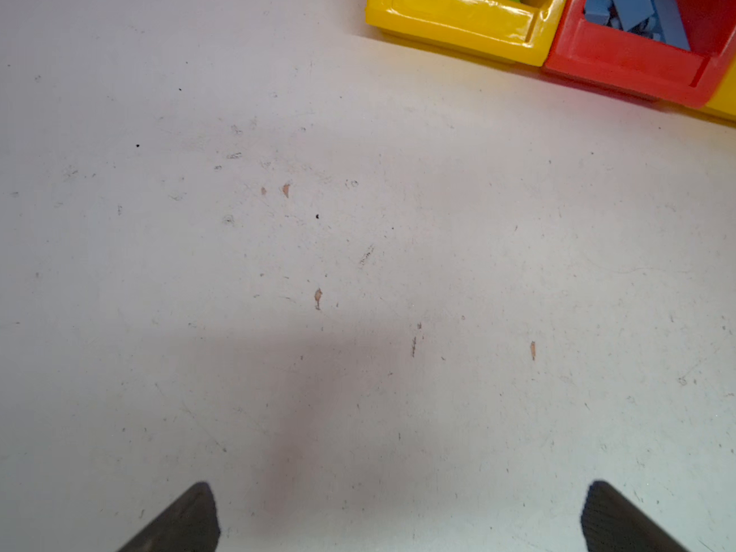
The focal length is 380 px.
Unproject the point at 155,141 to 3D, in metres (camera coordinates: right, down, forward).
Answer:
(-0.118, -0.070, 0.228)

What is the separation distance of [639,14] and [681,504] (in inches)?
11.55

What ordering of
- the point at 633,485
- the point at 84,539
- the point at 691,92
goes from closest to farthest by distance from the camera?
the point at 84,539, the point at 633,485, the point at 691,92

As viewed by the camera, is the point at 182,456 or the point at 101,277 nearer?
the point at 182,456

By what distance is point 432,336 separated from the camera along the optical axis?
204mm

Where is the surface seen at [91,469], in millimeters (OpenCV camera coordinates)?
(-117, 78, 170)

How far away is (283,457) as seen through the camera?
0.582 ft

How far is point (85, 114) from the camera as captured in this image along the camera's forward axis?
0.752 feet

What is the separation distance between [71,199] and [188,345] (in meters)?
0.097

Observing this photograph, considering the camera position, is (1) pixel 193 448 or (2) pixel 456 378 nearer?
(1) pixel 193 448

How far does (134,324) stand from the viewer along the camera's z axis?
0.632 ft

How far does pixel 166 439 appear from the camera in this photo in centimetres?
17.6

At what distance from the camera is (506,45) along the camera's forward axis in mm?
242

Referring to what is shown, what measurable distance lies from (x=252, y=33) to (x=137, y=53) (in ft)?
0.228

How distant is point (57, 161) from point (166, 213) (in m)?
0.062

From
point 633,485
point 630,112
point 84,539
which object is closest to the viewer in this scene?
point 84,539

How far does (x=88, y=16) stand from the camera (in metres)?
0.253

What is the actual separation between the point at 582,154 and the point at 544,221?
63mm

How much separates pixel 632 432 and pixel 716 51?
0.240 m

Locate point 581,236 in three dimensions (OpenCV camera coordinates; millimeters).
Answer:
(138, -24, 236)

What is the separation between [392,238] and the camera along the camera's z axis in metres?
0.222

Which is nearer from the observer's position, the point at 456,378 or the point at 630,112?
the point at 456,378

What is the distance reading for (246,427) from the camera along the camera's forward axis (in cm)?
18.1
